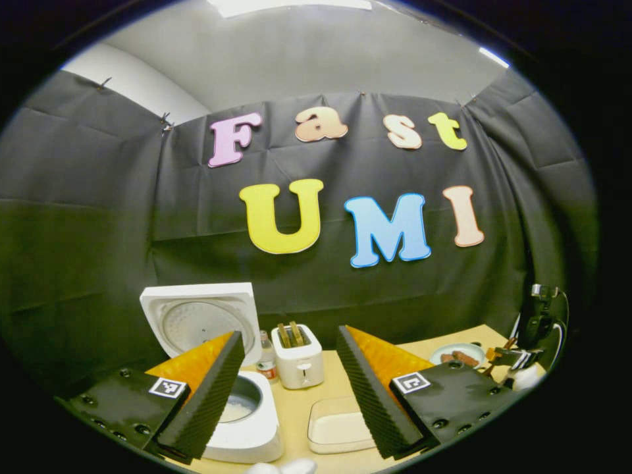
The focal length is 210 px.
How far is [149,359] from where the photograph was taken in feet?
1.966

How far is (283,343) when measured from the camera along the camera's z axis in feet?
1.902

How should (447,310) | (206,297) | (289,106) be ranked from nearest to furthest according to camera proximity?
(206,297) → (447,310) → (289,106)

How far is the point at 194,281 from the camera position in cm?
83.5

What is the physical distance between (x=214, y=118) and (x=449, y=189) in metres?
1.350

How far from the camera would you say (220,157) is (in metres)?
0.919

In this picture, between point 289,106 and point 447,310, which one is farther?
point 289,106

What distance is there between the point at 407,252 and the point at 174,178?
3.999 feet

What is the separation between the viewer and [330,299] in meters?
0.840

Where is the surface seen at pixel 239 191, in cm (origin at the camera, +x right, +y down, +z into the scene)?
(-34.3, -23.9, 88.8)

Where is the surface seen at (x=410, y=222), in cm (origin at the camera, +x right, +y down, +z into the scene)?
(41.2, -6.9, 84.7)

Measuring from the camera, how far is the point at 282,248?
858 mm

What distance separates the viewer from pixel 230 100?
6.568 ft

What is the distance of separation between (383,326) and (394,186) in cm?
69.4

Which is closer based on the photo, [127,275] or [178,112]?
[127,275]

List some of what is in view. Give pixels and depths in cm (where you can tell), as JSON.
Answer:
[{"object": "white rice cooker", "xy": [250, 434]}, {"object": "pot", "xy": [243, 405]}, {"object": "clear lidded box", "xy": [334, 426]}, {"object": "small bottle", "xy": [266, 361], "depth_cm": 53.3}, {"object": "white toaster", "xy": [297, 359], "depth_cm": 48.3}]

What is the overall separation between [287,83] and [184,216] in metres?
2.187

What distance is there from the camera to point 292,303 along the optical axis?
33.01 inches
